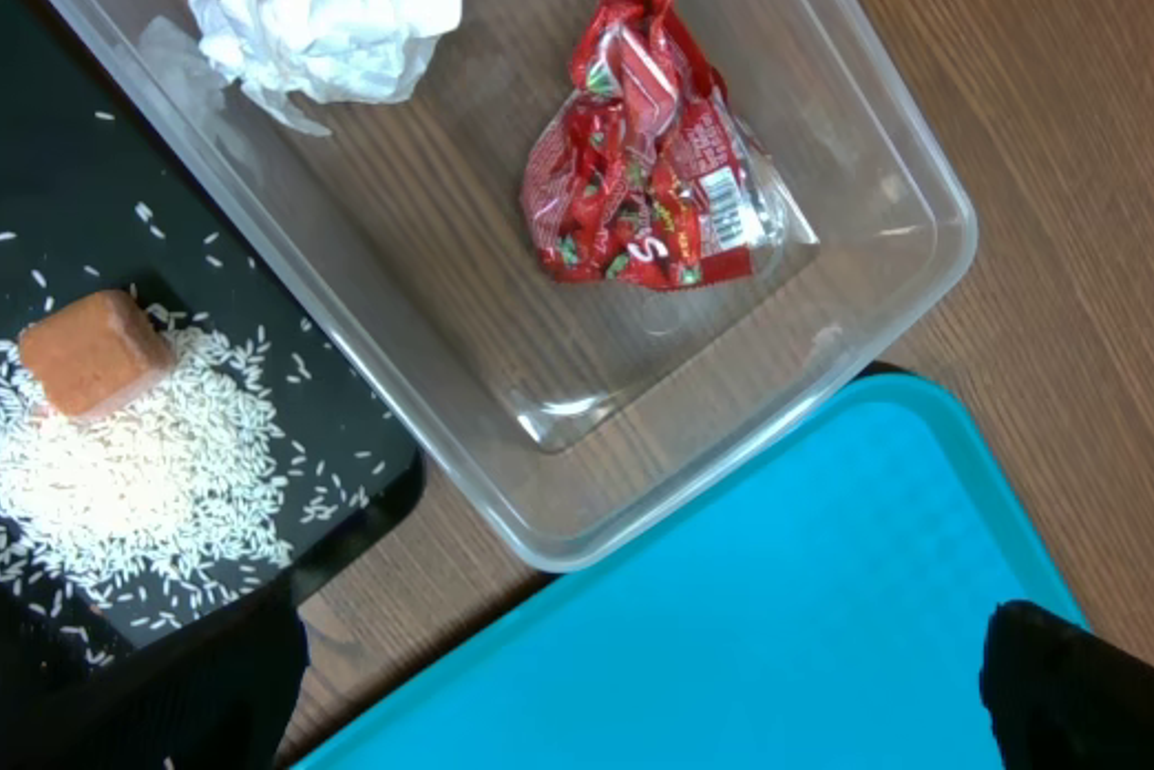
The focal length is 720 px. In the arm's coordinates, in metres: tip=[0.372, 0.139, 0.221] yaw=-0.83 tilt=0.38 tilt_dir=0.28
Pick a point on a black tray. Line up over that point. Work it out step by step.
Black tray: at (51, 171)
Where the gripper would land: (552, 391)
Offset right in the picture ~ -0.191 m
Offset up in the picture ~ 0.086 m
Picture right, in the arm's axes = (cos(yaw), sin(yaw)) = (cos(-0.83), sin(-0.83)) = (0.675, -0.738)
Picture up, in the arm's axes = (-sin(yaw), cos(yaw)) = (0.738, 0.675)
Move = offset right * picture right + offset up * picture up = -0.191 * (0.675, -0.738) + 0.086 * (0.738, 0.675) = (-0.065, 0.199) m
Target = tip + move = (0.372, 0.139) + (-0.065, 0.199) = (0.307, 0.338) m
Distance to move = sqrt((-0.065)**2 + 0.199**2) = 0.209 m
Lined up to begin with (within 0.02 m)? 0.209 >= 0.02, so no
